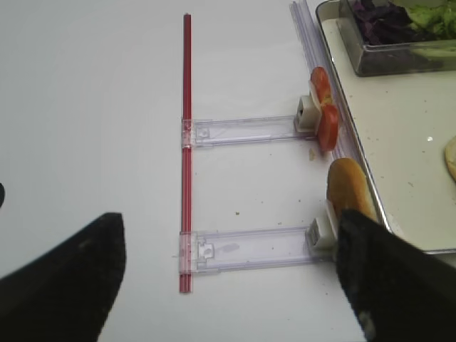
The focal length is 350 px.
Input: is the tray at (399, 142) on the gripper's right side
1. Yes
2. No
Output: 1. Yes
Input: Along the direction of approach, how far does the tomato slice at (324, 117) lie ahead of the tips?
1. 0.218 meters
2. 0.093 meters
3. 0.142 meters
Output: 1. 0.218 meters
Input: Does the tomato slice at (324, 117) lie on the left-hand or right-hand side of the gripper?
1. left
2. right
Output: 2. right
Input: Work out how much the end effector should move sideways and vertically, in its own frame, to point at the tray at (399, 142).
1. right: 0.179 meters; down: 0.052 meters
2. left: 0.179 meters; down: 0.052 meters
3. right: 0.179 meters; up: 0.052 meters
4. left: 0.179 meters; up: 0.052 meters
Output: 1. right: 0.179 meters; down: 0.052 meters
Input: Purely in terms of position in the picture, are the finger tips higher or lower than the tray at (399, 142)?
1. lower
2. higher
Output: 1. lower
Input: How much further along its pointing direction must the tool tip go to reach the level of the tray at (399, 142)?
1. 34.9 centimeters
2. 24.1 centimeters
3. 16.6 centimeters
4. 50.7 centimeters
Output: 2. 24.1 centimeters
